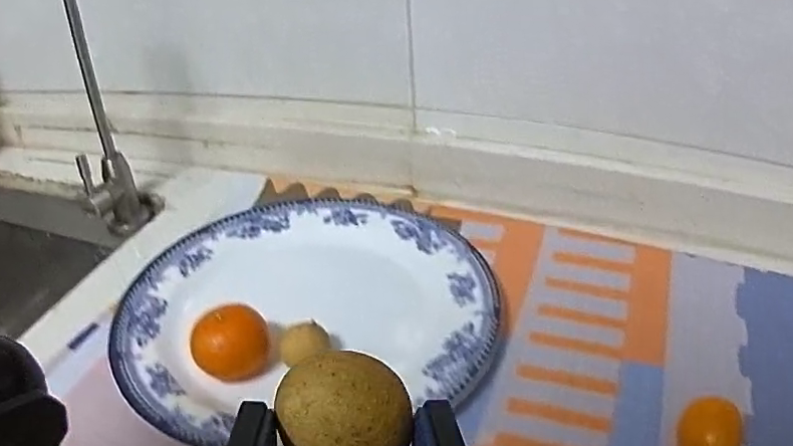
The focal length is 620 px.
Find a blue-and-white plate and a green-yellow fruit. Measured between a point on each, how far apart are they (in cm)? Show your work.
Blue-and-white plate: pixel (398, 288), depth ≈ 35.9 cm
Green-yellow fruit: pixel (342, 406), depth ≈ 11.0 cm
Offset across the image ≈ 3.2 cm
Depth offset = 35.9 - 11.0 = 24.9 cm
Total distance = √(offset across the image² + depth offset²) = √(3.2² + 24.9²) = 25.1 cm
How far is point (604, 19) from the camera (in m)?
0.338
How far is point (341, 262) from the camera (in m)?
0.383
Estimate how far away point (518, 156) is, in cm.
40.3
